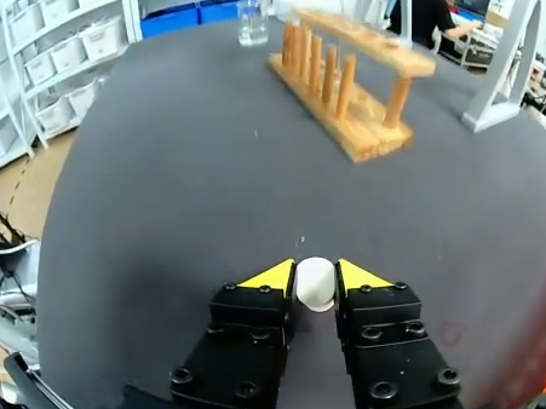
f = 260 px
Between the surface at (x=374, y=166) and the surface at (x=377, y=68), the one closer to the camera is the surface at (x=374, y=166).
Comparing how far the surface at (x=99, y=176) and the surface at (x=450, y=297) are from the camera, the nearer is the surface at (x=450, y=297).
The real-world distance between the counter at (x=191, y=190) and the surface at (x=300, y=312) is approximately 12 cm.
